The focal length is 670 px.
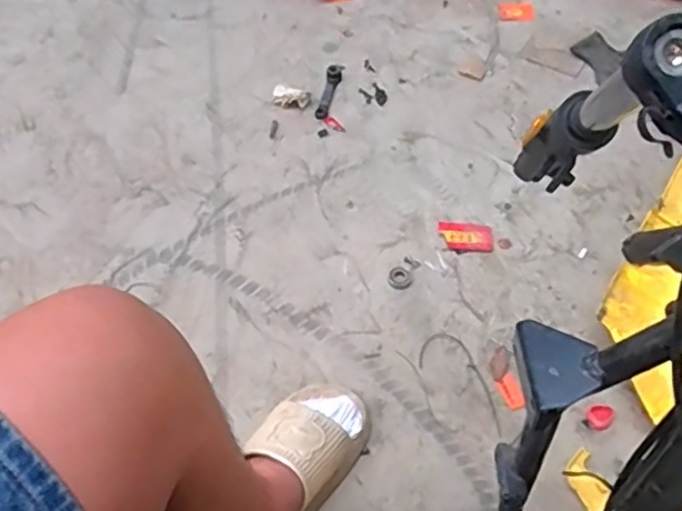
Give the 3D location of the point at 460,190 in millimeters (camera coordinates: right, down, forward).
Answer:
(200, -108, 1118)

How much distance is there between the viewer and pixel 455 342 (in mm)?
951

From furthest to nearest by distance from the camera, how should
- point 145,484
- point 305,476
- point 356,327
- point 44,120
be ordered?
point 44,120, point 356,327, point 305,476, point 145,484

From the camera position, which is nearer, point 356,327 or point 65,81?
point 356,327

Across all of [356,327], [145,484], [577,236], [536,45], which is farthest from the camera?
[536,45]

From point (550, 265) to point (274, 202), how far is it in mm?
450

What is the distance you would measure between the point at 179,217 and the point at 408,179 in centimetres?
38.3

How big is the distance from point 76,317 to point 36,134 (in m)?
0.961

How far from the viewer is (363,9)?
1.441 metres

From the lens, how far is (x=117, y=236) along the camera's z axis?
41.80 inches

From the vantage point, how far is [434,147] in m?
1.180

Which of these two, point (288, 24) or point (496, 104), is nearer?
point (496, 104)

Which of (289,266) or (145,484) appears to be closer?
(145,484)

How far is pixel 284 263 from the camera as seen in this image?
1031mm

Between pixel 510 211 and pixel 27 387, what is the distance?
2.884ft

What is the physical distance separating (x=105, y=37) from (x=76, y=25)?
69 millimetres

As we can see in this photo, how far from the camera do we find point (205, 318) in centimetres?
96.9

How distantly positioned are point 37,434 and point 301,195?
0.804 metres

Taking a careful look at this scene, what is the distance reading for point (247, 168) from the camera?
3.793 feet

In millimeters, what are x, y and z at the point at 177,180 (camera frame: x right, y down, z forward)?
(-275, -126, 1130)

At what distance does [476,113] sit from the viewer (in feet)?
4.102

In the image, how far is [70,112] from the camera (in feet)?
4.031

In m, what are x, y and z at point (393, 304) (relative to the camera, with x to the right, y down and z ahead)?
(0.077, 0.072, 0.987)
